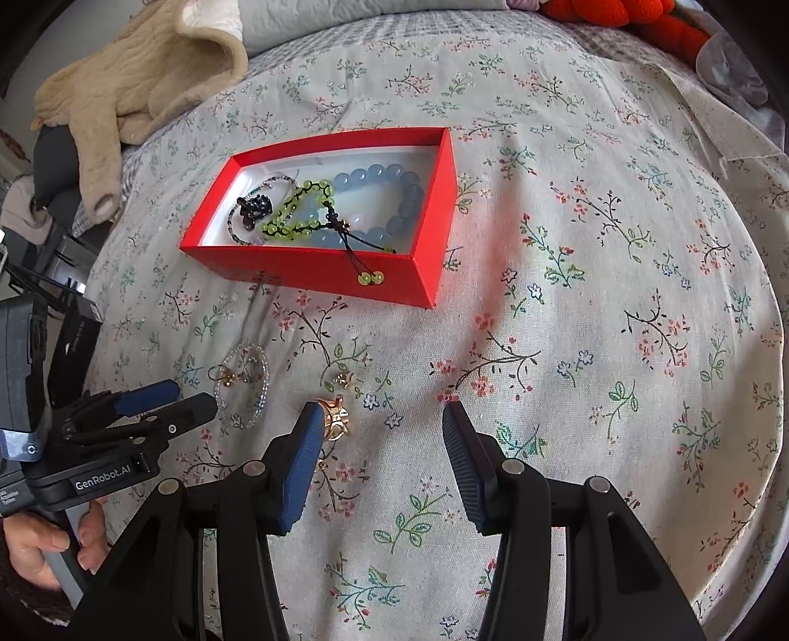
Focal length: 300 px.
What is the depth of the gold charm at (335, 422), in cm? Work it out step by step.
Physical size ≈ 2.2 cm
Endpoints: (332, 401), (338, 439)
Size in pixels = sqrt((338 - 332)^2 + (439 - 401)^2) = 38 px
Distance from the camera = focal length * physical size / size in pixels = 300 * 2.2 / 38 = 17.4 cm
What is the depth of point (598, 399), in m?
0.13
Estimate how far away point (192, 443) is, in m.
0.19
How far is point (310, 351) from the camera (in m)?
0.18
